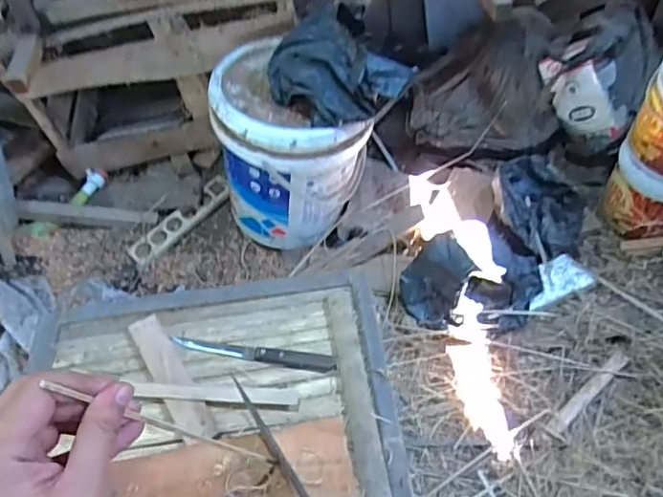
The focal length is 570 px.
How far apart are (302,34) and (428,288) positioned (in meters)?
0.507

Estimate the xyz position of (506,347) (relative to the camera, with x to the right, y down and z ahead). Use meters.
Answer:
(0.319, 0.181, 1.044)

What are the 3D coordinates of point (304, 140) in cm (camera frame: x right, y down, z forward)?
(-4.6, -18.6, 98.0)

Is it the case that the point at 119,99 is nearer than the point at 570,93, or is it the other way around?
the point at 570,93

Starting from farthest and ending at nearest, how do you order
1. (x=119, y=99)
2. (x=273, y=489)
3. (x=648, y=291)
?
1. (x=119, y=99)
2. (x=648, y=291)
3. (x=273, y=489)

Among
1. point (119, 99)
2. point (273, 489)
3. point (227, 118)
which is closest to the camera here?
point (273, 489)

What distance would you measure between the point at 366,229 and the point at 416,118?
354 mm

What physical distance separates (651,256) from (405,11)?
99.1 centimetres

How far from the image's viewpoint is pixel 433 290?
107.0 cm

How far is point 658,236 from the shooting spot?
1154 mm

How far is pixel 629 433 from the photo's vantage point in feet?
3.038

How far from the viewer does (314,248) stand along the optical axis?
119.8 cm

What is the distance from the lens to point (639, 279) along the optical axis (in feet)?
3.663

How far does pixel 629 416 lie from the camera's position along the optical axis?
952mm

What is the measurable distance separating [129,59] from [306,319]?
781 millimetres

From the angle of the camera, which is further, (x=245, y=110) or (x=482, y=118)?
(x=482, y=118)

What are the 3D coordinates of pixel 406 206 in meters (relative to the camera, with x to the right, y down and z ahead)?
(0.161, -0.090, 1.235)

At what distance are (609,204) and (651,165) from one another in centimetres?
14.0

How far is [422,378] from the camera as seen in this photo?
101.2 cm

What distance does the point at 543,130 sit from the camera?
4.550 feet

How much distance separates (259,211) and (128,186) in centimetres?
39.7

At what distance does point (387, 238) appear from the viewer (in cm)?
118.0

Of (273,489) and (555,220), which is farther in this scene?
(555,220)
